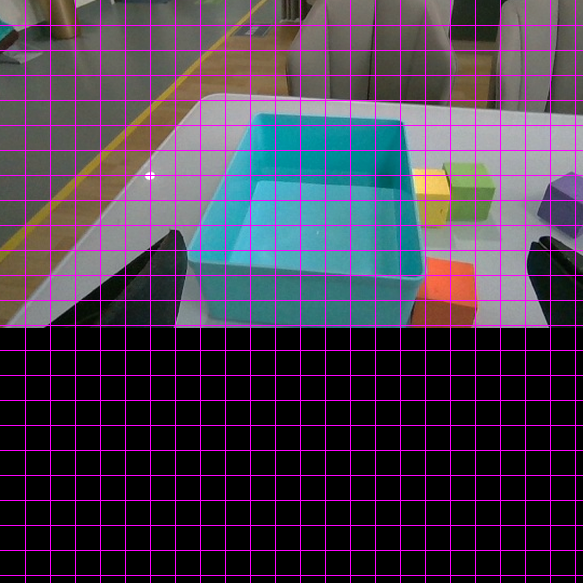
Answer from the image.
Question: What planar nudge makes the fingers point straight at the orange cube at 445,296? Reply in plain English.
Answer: I'd say 4.8 in to the right and 10.3 in down.

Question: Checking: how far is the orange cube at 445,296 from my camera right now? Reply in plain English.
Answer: Looks like 16.7 in.

